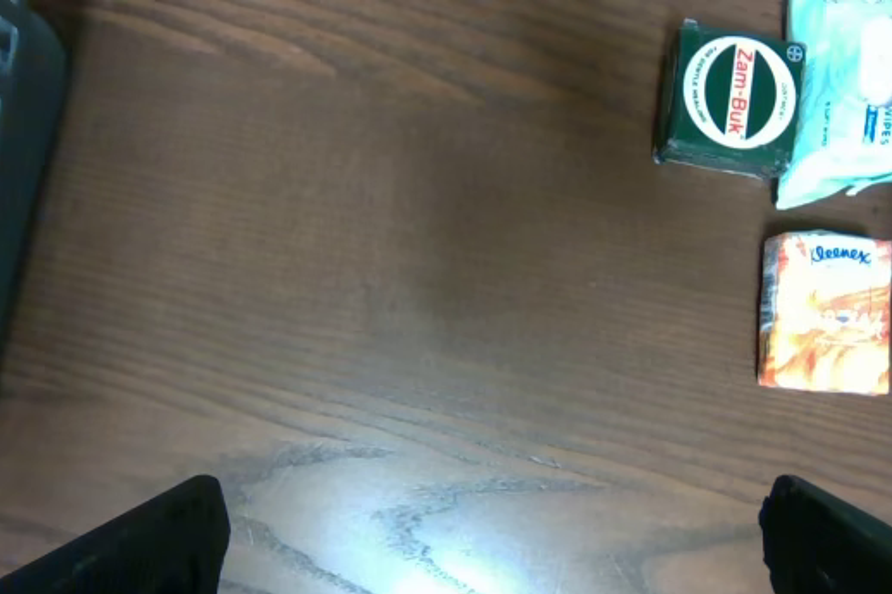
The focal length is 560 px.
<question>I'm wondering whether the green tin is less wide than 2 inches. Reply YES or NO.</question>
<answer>NO</answer>
